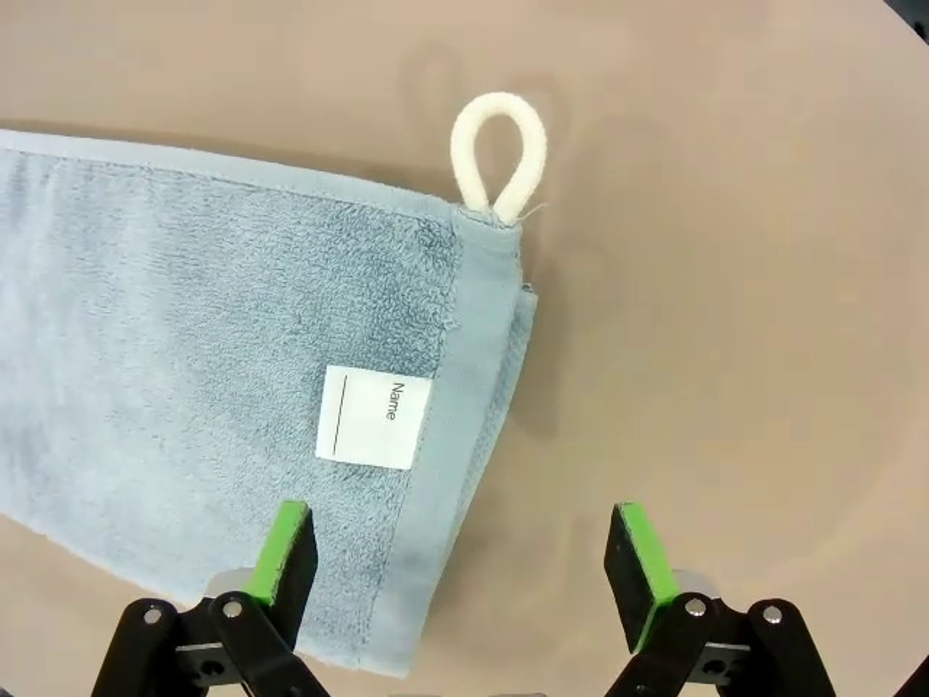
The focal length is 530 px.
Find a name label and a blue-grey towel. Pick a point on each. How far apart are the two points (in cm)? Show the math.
Name label: at (373, 418), depth: about 16.7 cm
Blue-grey towel: at (190, 333), depth: about 15.7 cm
Gap across the image: about 6.7 cm
Depth gap = 16.7 - 15.7 = 1.0 cm
Distance = sqrt(gap across the image^2 + depth gap^2) = sqrt(6.7^2 + 1.0^2) = 6.8 cm
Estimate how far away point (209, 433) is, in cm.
16.7
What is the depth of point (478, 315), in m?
0.158
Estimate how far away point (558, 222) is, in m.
0.152
